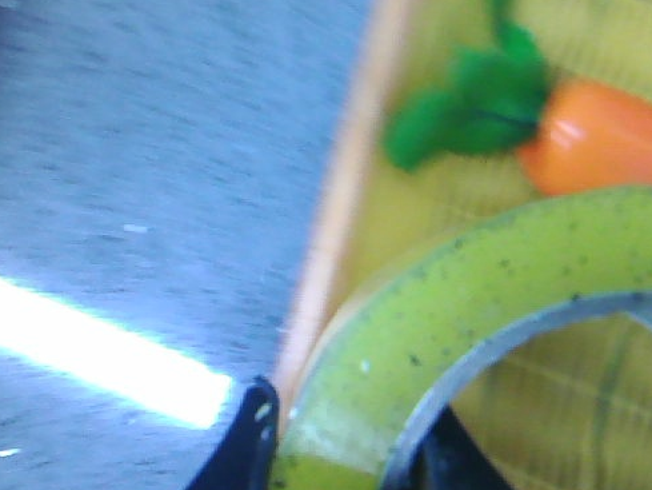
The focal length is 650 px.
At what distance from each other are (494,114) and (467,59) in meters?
0.02

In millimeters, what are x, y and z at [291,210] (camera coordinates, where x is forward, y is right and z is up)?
(263, -14, 14)

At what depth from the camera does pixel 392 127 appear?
0.22m

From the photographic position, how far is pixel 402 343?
0.08 metres

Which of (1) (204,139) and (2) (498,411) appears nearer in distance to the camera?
(2) (498,411)

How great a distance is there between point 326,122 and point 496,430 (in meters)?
0.14

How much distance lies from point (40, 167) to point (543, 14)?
201 mm

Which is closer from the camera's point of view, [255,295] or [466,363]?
[466,363]

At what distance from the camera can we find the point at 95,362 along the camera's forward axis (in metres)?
0.26

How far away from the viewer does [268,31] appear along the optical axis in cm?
26.6

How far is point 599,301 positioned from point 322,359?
0.04m

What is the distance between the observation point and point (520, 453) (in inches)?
9.44

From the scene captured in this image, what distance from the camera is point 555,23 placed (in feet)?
0.79

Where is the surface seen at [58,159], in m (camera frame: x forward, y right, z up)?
(0.262, -0.107, 0.034)

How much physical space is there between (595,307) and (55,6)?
0.833 ft

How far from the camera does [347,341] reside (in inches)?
3.20

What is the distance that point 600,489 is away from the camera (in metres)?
0.24

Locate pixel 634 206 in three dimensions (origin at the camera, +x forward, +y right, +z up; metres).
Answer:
(0.080, 0.038, 0.005)

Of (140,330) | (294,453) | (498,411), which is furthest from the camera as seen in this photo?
(140,330)

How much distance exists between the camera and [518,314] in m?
0.08

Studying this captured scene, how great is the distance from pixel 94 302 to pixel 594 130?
19.6 cm

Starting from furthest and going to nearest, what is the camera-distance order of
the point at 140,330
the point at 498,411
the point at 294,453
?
the point at 140,330
the point at 498,411
the point at 294,453
